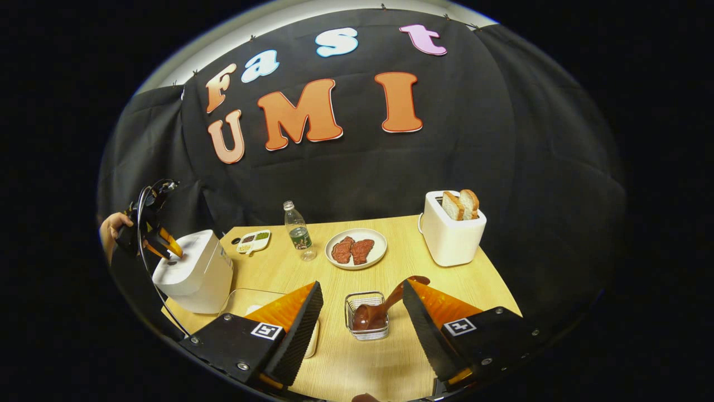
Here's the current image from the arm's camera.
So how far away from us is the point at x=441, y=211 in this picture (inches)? Close to 16.3 in.
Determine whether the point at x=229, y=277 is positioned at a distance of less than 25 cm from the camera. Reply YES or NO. NO
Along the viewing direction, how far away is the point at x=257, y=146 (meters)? I'd estimate 0.700 m.
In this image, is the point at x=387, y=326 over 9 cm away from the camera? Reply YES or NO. YES
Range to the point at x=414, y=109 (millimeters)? It's 590 mm away.
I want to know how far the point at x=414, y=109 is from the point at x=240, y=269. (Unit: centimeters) I get 95.6 cm.
